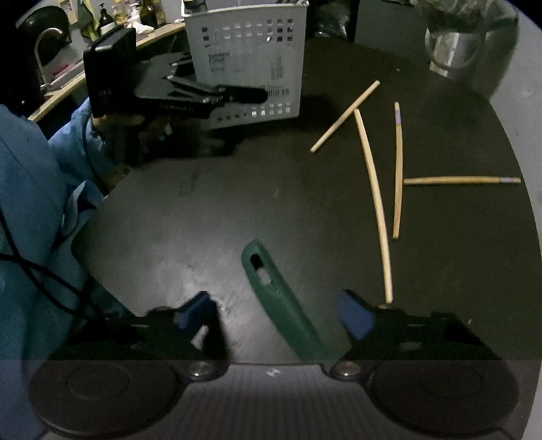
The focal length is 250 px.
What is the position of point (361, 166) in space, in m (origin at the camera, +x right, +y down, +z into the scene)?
(0.085, -0.068, 0.232)

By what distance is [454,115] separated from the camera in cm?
30.9

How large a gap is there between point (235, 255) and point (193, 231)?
0.042 m

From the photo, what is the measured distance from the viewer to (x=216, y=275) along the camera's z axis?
17.5 cm

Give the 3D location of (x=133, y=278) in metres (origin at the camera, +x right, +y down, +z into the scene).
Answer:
(-0.110, 0.034, 0.172)

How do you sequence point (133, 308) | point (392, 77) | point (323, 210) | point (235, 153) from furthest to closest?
point (392, 77) > point (235, 153) > point (323, 210) > point (133, 308)

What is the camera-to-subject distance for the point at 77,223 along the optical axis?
0.745ft

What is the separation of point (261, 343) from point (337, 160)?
7.12 inches

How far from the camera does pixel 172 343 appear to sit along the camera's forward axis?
0.211 ft

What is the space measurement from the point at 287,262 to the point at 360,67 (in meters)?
0.419

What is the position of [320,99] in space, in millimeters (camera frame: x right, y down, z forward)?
(60, -182, 298)

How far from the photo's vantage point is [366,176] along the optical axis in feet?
0.738

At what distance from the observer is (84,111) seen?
220mm

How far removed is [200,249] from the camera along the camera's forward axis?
185 mm

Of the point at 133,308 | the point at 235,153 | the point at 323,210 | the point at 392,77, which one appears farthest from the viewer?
the point at 392,77

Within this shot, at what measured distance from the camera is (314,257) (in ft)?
0.598

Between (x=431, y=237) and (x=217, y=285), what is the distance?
7.12 inches

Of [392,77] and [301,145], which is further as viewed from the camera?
[392,77]

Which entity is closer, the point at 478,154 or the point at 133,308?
the point at 133,308

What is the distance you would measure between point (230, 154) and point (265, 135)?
0.047m

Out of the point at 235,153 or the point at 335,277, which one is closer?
the point at 335,277

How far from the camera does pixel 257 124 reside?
26.6 cm

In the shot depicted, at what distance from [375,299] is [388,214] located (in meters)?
0.078
